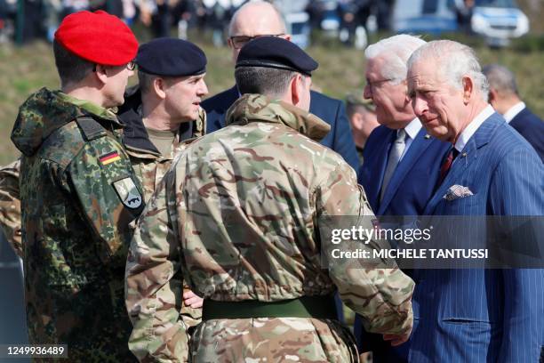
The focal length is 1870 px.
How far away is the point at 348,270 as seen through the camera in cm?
598

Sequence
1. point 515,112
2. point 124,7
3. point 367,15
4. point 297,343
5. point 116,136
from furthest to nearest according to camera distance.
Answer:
point 367,15
point 124,7
point 515,112
point 116,136
point 297,343

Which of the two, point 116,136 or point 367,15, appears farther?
point 367,15

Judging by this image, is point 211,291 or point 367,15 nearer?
point 211,291

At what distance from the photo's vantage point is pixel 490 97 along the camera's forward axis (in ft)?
47.0

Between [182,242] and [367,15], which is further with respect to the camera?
[367,15]

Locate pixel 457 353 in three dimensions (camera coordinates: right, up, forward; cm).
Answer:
(68, -63, 685)

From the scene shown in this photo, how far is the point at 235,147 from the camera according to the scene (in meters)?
6.10

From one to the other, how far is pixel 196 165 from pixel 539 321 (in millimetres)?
1356

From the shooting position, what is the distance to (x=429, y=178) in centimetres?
804

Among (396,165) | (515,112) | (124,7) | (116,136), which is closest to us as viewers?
(116,136)

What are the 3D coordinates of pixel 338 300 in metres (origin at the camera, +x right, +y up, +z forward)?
(0.35, -0.62, 9.80)

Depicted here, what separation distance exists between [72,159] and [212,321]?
3.26 ft

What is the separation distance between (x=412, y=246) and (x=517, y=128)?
5857 mm

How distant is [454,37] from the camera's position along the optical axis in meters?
47.1

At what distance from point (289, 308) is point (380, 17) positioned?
1972 inches

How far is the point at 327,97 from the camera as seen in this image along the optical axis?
987 cm

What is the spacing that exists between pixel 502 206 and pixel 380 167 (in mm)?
2260

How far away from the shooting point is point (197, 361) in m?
6.18

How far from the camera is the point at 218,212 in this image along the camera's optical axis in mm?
6102

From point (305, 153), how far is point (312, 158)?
0.12 ft

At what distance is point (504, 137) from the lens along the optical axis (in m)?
6.90

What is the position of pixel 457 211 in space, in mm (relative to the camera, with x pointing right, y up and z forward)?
(689, -111, 6949)
